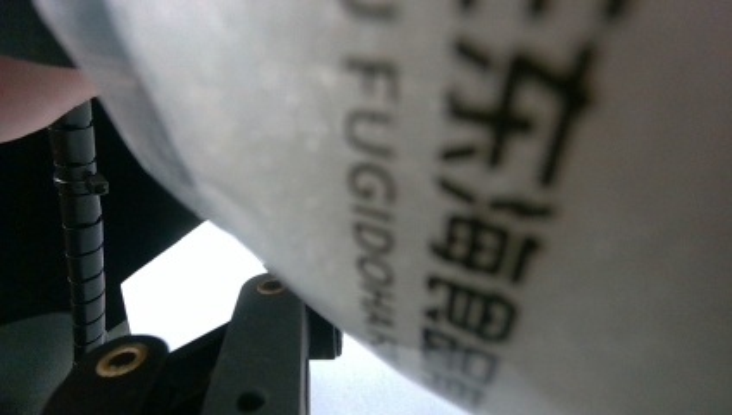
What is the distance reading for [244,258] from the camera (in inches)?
12.34

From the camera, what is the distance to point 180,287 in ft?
1.043

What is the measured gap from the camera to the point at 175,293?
1.036ft

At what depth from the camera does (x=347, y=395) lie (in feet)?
0.677

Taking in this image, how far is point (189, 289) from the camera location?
31.2 centimetres

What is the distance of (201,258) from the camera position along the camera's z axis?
0.334m

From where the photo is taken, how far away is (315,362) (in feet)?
0.746

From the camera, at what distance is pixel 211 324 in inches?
10.91
